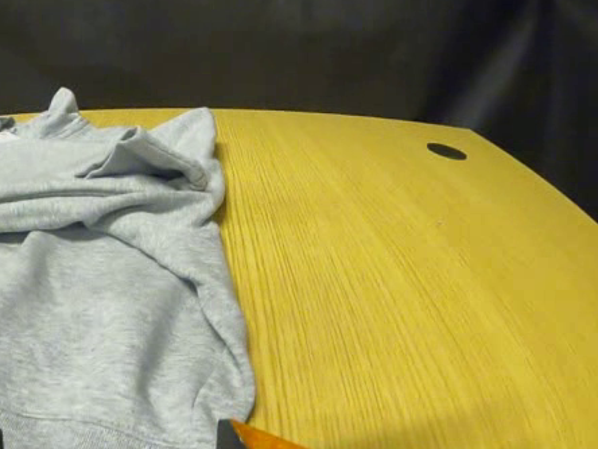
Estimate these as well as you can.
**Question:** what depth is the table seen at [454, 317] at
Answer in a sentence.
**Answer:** The depth of the table seen at [454, 317] is 248 millimeters.

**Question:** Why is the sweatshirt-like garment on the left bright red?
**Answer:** It isn't red; the garment on the left is light grey.

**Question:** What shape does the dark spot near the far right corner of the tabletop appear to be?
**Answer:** An oval

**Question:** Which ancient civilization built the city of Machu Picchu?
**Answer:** The Inca

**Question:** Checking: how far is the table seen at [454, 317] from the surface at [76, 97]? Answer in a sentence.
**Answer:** The surface at [76, 97] lies at a distance from the table seen at [454, 317] of about 582 millimeters.

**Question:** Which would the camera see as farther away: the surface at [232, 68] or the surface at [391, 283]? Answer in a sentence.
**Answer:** Of the surface at [232, 68] and the surface at [391, 283], the one farther from the camera is the surface at [232, 68].

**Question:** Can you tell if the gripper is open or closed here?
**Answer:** I can't tell, because only a small bit of what may be the gripper shows at the bottom edge.

